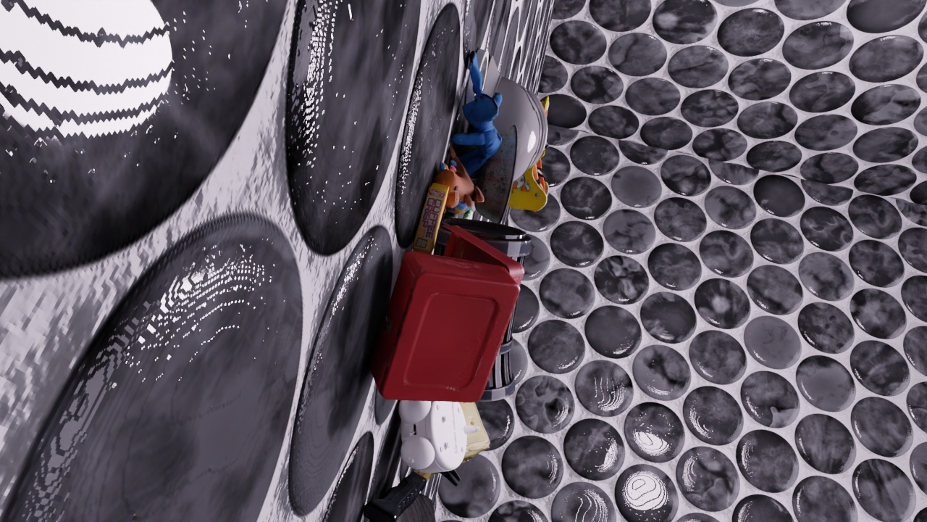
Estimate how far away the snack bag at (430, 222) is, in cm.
81.6
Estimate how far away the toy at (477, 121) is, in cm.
91.8
